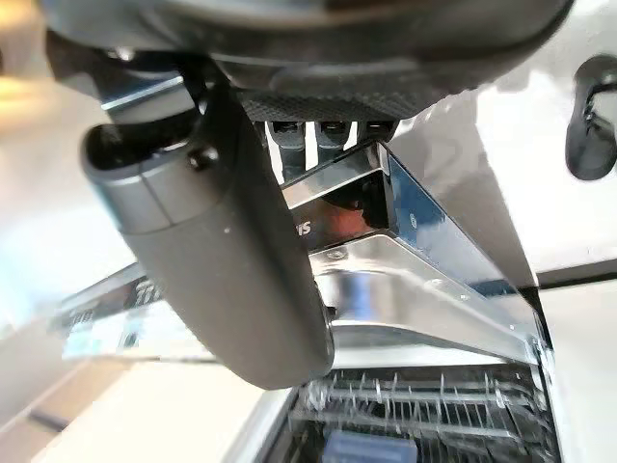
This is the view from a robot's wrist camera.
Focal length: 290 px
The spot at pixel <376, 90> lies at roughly 7 cm from the camera.
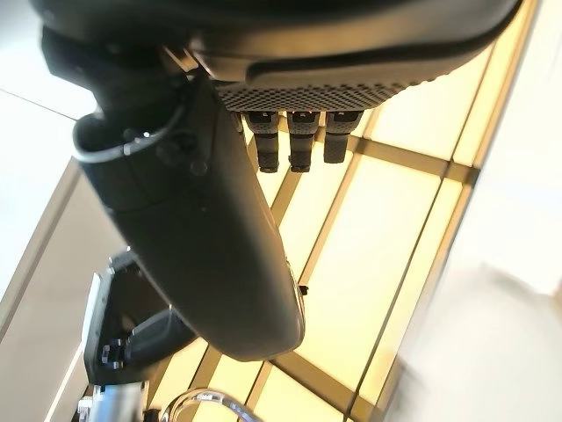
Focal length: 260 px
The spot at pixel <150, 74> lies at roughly 4 cm from the camera.
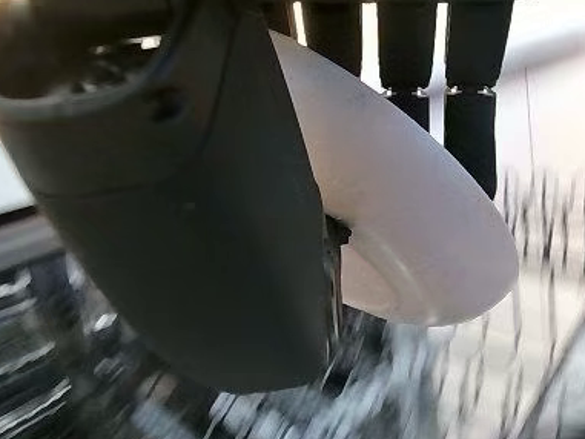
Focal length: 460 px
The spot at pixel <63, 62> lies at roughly 5 cm from the camera.
